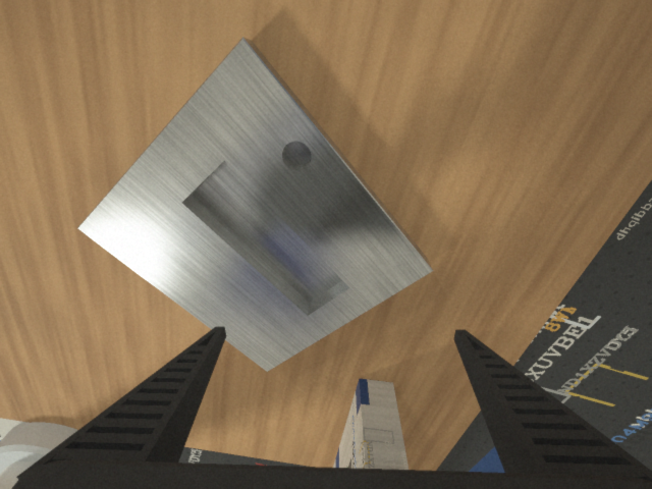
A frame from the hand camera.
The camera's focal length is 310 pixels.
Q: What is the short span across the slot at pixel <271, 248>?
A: 0.029 metres
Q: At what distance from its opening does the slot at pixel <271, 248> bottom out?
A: 0.011 metres
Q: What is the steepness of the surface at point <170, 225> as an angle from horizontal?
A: 0°
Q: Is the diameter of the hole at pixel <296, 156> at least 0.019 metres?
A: no
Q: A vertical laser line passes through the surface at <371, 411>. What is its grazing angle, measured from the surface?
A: 0°
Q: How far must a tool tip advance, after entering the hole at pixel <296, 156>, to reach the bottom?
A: 0.010 metres
